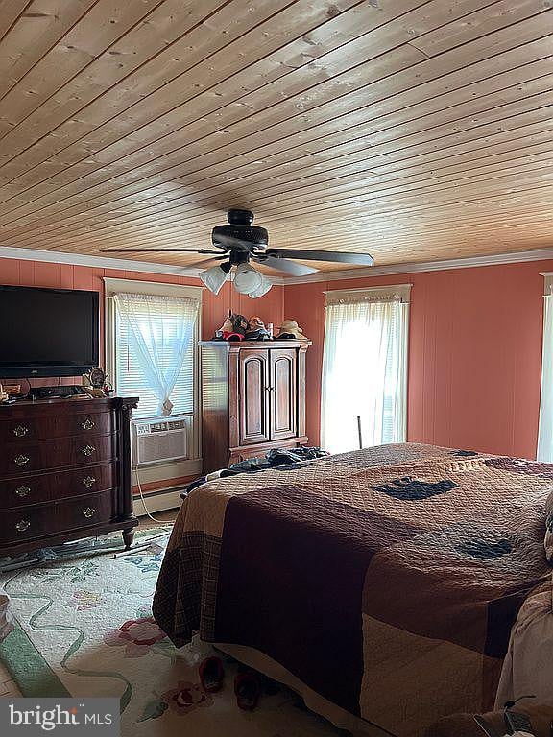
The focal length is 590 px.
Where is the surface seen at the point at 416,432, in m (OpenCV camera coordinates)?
(1.30, 0.59, 5.51)

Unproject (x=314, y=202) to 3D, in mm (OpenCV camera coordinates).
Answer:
(206, -904, 3215)

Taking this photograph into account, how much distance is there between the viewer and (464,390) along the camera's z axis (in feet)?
16.8

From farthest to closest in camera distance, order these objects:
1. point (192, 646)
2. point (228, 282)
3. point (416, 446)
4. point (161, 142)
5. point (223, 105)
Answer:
point (228, 282)
point (416, 446)
point (192, 646)
point (161, 142)
point (223, 105)

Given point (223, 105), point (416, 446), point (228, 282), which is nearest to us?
point (223, 105)

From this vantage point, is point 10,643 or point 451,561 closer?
point 451,561

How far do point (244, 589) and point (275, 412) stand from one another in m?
3.24

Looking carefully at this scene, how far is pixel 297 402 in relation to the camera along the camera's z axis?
6.11 meters

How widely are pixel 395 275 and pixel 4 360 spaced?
349 cm

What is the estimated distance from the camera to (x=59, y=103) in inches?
75.9

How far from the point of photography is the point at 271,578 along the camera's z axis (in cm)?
259

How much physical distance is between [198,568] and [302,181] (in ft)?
6.42

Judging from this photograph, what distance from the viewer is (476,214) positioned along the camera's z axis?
3457mm

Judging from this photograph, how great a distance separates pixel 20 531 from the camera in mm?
4035

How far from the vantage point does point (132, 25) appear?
1460 mm

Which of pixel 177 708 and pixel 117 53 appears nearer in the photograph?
pixel 117 53

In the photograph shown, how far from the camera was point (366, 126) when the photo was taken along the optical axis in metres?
2.13

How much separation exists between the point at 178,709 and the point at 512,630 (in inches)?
61.8

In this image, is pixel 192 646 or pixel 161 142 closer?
pixel 161 142

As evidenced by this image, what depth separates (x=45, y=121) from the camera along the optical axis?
6.84ft

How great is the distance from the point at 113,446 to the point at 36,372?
850 mm

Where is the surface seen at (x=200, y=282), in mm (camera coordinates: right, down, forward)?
(-756, -851, 5867)

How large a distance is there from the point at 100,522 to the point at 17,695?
1838 millimetres
